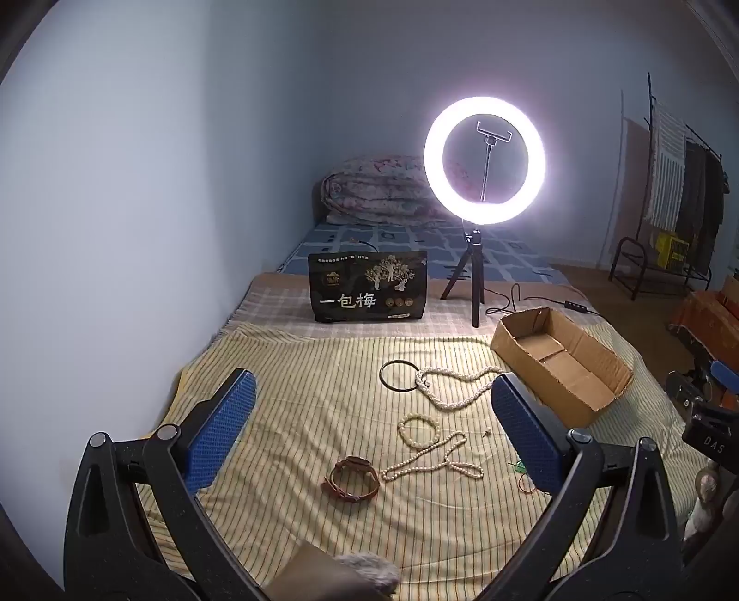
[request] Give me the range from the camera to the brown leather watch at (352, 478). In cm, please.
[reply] 29.4 centimeters
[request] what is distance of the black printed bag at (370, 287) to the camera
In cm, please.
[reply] 57.4 centimeters
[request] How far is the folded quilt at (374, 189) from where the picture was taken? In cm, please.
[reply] 124.8 centimeters
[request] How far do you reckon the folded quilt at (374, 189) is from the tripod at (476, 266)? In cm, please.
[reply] 80.9 centimeters
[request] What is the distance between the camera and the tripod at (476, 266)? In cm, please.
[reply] 58.3 centimeters
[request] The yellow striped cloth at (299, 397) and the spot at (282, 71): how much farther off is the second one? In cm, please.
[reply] 27.9 centimeters
